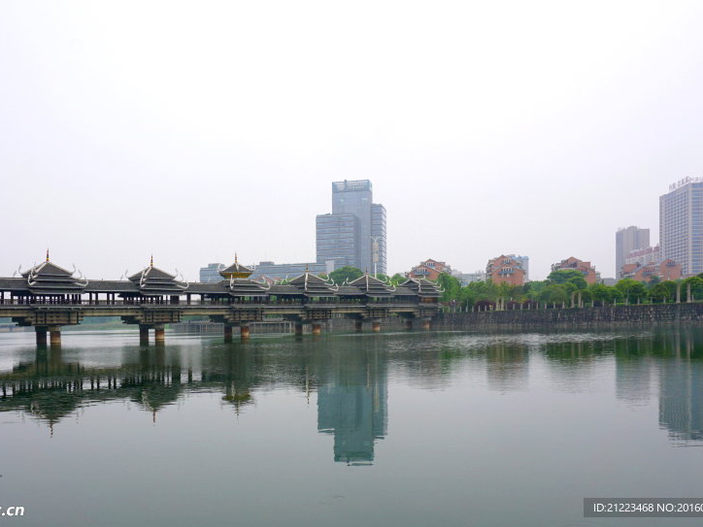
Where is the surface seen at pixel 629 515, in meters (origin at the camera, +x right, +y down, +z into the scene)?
(5.41, 4.93, 10.93)

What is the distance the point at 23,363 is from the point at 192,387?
76.1 ft

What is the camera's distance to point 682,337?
190ft

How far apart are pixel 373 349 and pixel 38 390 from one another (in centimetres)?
3040

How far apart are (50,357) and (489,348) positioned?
40182 millimetres

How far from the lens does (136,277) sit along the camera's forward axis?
63.3 m

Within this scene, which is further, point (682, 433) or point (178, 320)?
point (178, 320)

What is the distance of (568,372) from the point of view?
105 feet

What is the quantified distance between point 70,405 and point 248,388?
820 centimetres

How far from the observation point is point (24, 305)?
54220mm

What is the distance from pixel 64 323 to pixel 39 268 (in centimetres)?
674

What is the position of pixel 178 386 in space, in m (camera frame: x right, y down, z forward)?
(-9.18, 6.50, 27.91)

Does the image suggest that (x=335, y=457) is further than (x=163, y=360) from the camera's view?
No

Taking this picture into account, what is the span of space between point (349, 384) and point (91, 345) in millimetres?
53342

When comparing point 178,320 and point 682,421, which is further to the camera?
point 178,320

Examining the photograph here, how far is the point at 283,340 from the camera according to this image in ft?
249

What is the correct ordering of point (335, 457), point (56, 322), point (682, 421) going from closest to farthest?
point (335, 457) < point (682, 421) < point (56, 322)

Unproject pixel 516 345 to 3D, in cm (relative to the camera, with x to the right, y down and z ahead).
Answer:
(1605, 810, 5425)

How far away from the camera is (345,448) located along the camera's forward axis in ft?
51.0

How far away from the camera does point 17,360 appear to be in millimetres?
44985

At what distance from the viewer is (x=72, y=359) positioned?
4521cm

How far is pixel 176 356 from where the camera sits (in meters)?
47.1

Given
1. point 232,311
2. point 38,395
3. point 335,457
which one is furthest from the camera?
point 232,311
